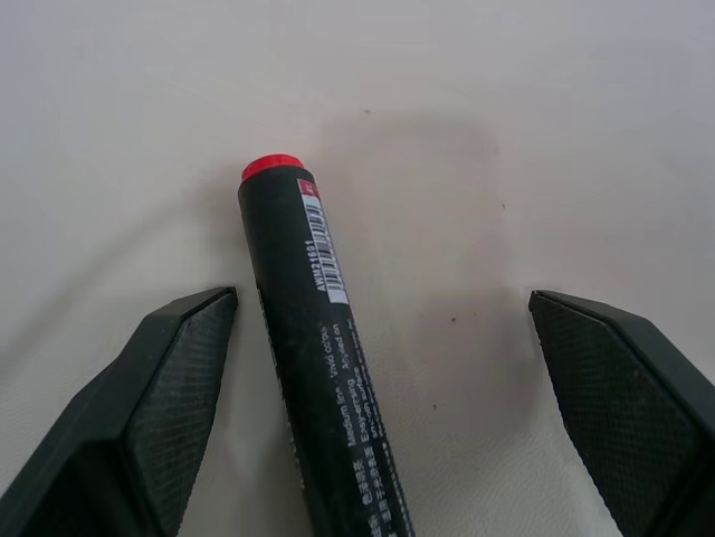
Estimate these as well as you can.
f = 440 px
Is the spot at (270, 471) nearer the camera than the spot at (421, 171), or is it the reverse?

the spot at (270, 471)

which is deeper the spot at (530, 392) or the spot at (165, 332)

the spot at (530, 392)

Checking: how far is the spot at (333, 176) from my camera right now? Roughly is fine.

4 in

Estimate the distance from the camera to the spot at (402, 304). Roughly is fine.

4 in

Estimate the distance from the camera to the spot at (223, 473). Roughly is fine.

3 in

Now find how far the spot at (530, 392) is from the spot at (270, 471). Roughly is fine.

2 in

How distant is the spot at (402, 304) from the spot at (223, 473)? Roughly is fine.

2 in

